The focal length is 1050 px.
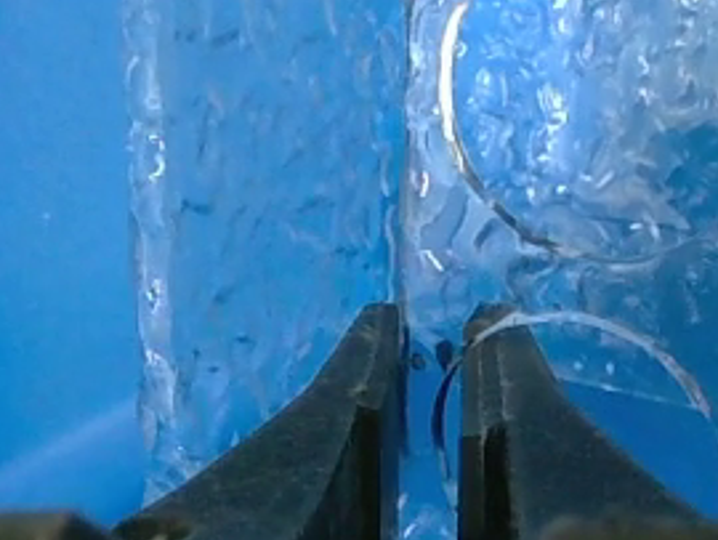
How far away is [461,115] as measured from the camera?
0.422ft

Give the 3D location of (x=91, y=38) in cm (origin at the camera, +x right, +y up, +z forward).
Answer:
(-3.4, 3.0, 13.7)

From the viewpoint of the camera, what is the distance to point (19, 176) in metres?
0.14

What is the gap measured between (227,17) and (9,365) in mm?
56

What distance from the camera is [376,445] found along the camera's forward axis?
0.364 ft

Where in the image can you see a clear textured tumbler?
[644, 142]

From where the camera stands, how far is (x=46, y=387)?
156 millimetres

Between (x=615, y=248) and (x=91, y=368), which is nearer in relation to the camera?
(x=615, y=248)

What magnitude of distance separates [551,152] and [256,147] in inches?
1.70

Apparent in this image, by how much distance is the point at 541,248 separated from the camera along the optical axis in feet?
0.42

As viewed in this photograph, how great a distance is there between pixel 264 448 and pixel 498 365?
0.03 meters

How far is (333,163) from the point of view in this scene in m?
0.15

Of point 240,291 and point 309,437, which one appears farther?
point 240,291

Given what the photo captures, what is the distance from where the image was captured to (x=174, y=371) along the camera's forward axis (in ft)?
0.52

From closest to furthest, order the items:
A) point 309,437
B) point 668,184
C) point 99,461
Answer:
point 309,437
point 668,184
point 99,461

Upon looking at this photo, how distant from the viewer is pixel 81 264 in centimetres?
15.1

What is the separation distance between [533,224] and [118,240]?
0.200ft

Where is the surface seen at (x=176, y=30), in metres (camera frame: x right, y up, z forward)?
(-0.023, 0.031, 0.138)
